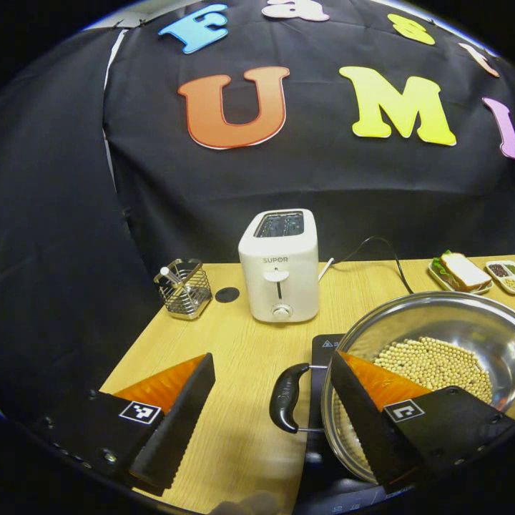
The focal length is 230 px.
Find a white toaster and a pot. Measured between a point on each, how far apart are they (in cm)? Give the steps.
White toaster: at (276, 247), depth ≈ 31.0 cm
Pot: at (464, 319), depth ≈ 22.1 cm
Gap in the image plane ≈ 27.9 cm
Depth gap = 31.0 − 22.1 = 8.9 cm
Total distance = √(gap in the image plane² + depth gap²) = √(27.9² + 8.9²) = 29.3 cm
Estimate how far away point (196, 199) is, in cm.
56.8
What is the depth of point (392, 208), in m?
0.55
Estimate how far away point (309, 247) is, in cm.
31.0
